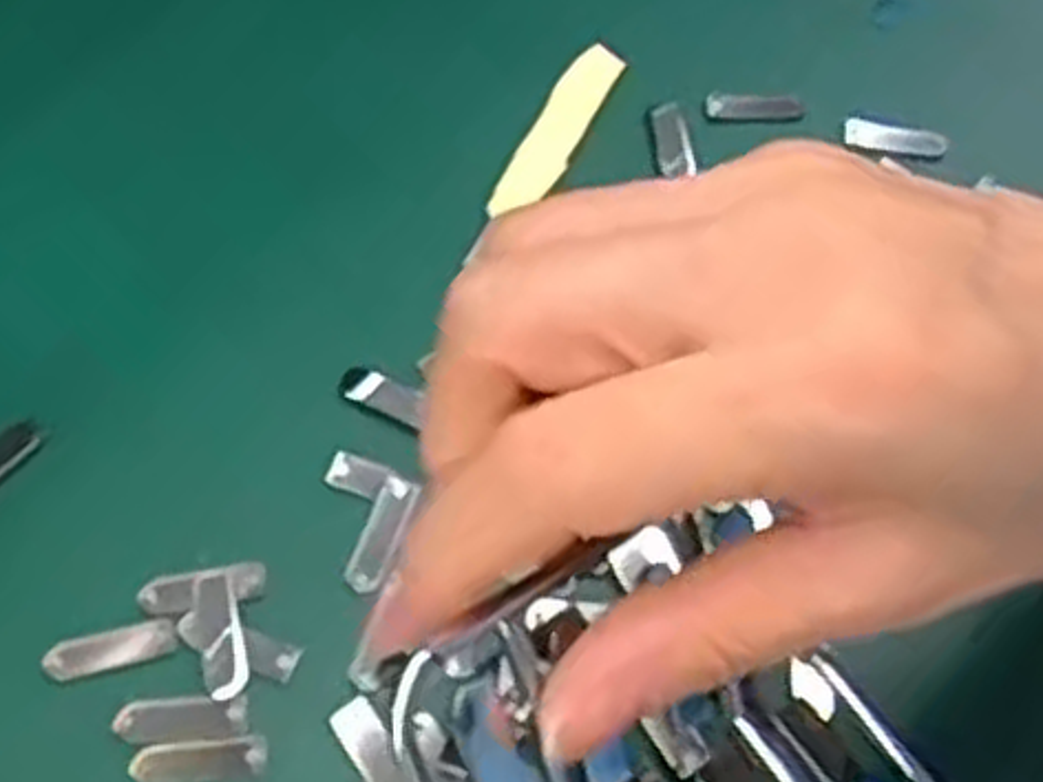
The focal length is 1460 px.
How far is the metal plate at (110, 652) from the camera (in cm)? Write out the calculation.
Endpoints: (41, 669), (177, 635)
Real size ~ 3.1 cm
Size in the image = sqrt((177 - 41)**2 + (669 - 635)**2) = 140 px
Distance = focal length * real size / size in the image = 1460 * 3.1 / 140 = 32.3 cm
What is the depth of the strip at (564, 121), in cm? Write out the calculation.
Endpoints: (596, 43), (489, 222)
Real size ~ 5.9 cm
Size in the image = sqrt((596 - 489)**2 + (222 - 43)**2) = 209 px
Distance = focal length * real size / size in the image = 1460 * 5.9 / 209 = 41.2 cm
